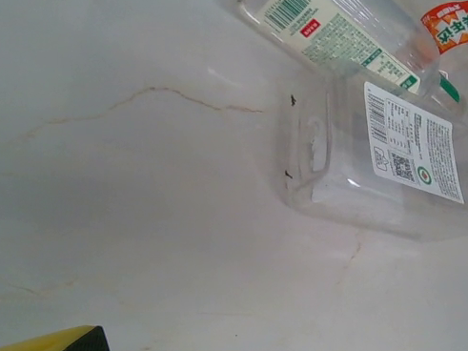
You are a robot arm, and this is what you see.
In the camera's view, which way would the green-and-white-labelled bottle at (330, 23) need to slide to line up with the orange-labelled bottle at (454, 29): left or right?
Right.
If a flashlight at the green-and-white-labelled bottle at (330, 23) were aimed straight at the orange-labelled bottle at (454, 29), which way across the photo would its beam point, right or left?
Right.
